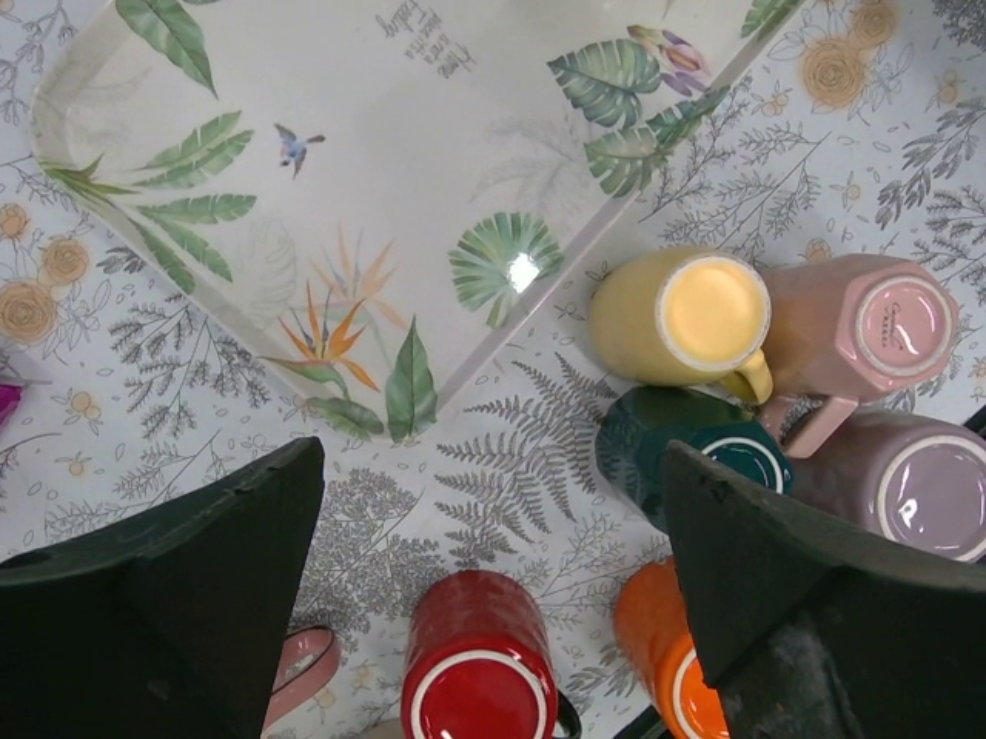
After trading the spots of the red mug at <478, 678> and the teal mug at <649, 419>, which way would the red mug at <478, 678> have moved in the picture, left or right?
right

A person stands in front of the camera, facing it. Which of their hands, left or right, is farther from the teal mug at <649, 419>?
right

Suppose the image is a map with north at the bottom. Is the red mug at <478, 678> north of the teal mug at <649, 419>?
yes

